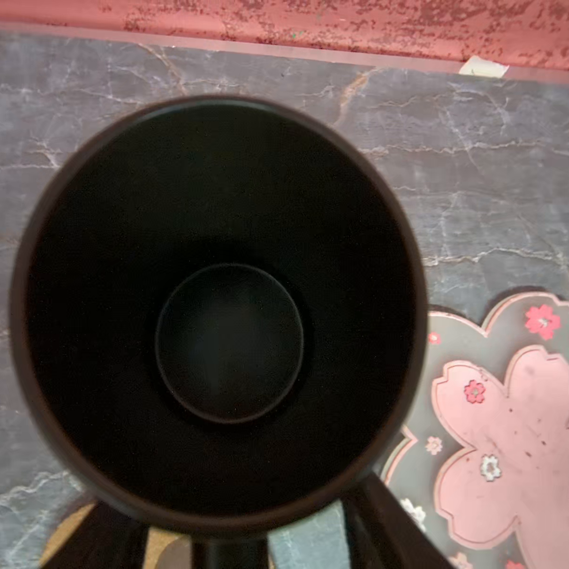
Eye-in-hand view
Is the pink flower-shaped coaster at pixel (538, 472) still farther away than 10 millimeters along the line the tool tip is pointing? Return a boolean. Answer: true
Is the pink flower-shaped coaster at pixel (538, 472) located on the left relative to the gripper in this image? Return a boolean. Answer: false
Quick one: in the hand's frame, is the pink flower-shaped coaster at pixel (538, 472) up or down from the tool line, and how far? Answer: down 55 millimeters
